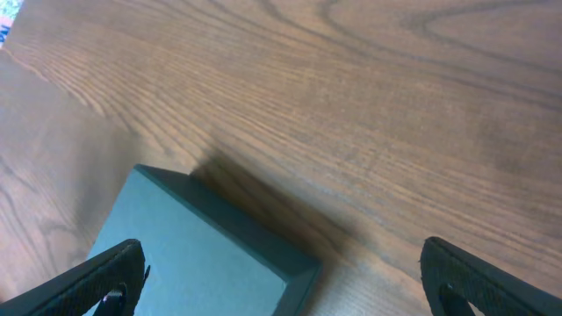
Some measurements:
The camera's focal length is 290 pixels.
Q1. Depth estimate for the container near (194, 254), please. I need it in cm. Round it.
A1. 24 centimeters

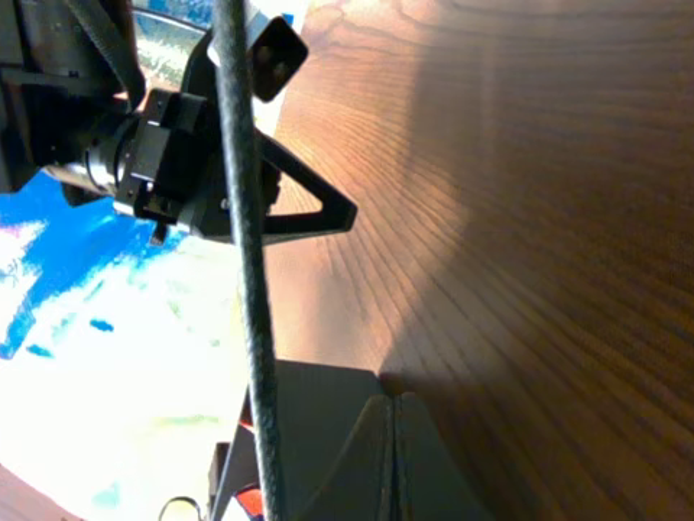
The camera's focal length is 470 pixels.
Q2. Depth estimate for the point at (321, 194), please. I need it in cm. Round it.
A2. 25 centimeters

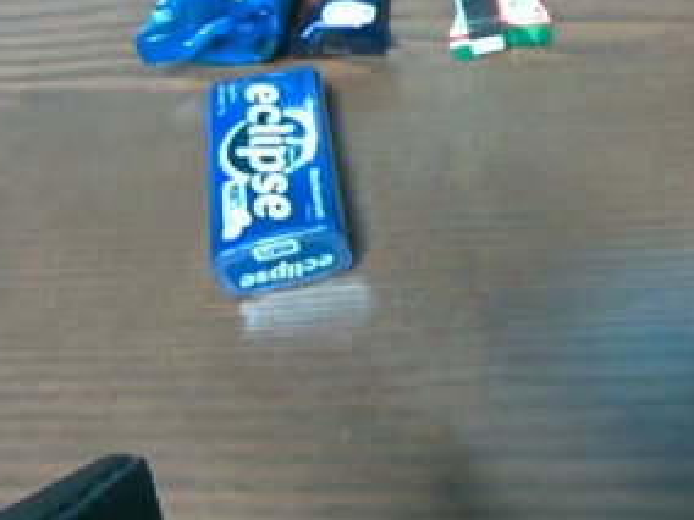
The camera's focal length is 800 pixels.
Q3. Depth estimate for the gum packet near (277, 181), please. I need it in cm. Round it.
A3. 25 centimeters

